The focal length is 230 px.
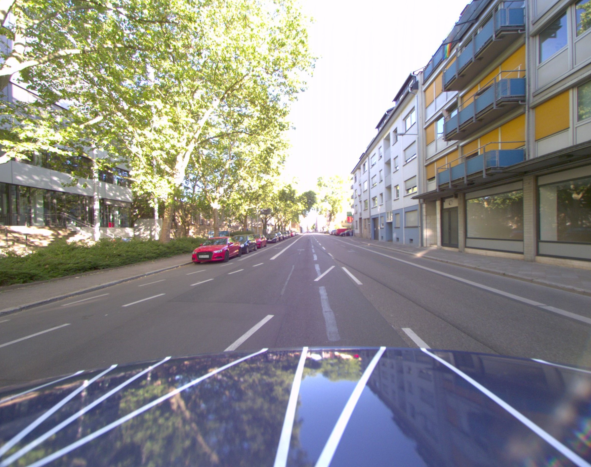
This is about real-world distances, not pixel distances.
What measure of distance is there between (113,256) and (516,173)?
56.9ft

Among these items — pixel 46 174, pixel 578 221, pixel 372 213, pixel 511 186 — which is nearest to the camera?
pixel 511 186

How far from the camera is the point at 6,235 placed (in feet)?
39.6

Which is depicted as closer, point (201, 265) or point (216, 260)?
point (216, 260)

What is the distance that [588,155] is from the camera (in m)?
6.08

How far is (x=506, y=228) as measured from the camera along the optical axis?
40.0 ft

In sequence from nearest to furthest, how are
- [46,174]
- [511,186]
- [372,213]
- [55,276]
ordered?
[55,276], [511,186], [46,174], [372,213]

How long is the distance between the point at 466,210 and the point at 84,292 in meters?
17.0

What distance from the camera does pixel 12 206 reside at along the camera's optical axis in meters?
17.8

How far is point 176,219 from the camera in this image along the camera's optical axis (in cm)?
4272

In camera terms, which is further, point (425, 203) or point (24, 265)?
point (425, 203)

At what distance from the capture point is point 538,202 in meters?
8.30

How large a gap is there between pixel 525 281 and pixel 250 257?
13.5 metres

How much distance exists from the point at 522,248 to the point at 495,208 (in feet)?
13.7

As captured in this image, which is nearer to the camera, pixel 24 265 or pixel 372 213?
pixel 24 265

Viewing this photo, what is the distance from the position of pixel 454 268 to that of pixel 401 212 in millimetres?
12611

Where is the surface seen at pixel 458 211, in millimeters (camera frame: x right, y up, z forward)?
(9593, 1298, 12992)

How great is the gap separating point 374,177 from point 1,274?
103ft

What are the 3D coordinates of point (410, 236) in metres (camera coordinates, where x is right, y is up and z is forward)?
(9.97, -0.27, 19.26)

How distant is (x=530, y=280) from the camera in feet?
21.5

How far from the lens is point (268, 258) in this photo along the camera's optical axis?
47.0 ft

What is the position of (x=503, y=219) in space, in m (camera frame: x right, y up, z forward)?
(11.62, 0.78, 12.20)

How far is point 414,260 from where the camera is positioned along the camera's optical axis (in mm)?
11949
